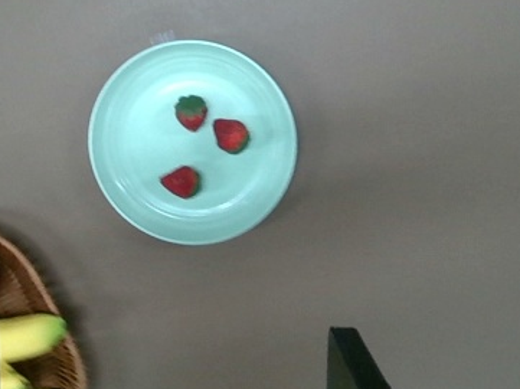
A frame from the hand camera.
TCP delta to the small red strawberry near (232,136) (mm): right by 40, up by 22 and forward by 363
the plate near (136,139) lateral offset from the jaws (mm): left by 53
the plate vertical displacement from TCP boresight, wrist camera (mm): up by 17
